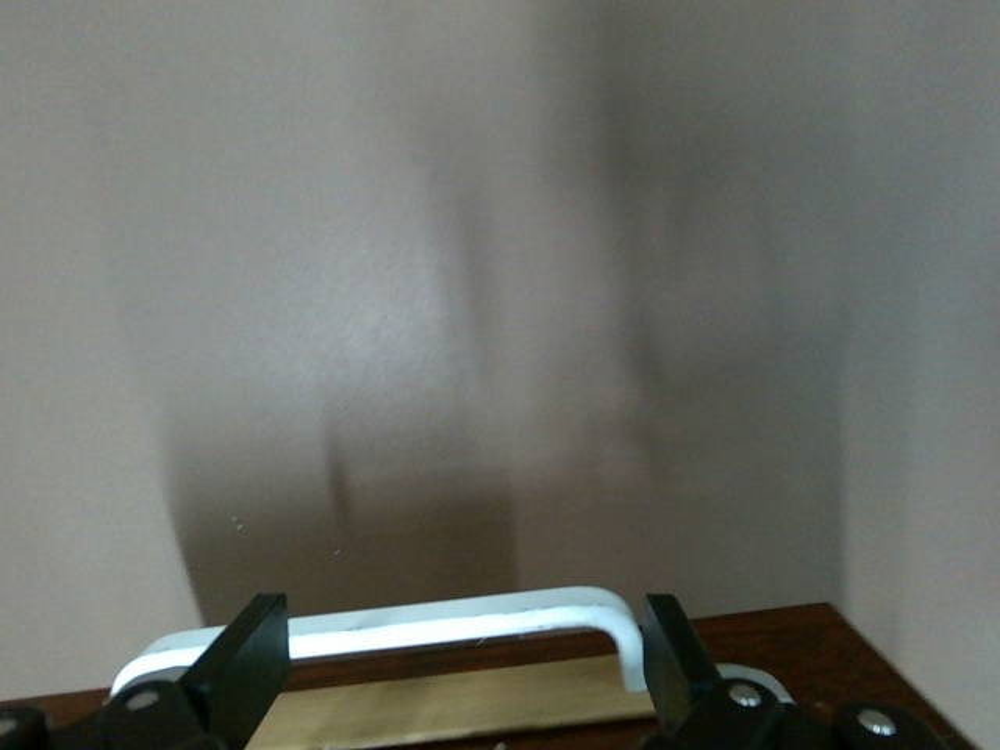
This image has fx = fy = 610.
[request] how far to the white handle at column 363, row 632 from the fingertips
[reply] It's 31 millimeters.
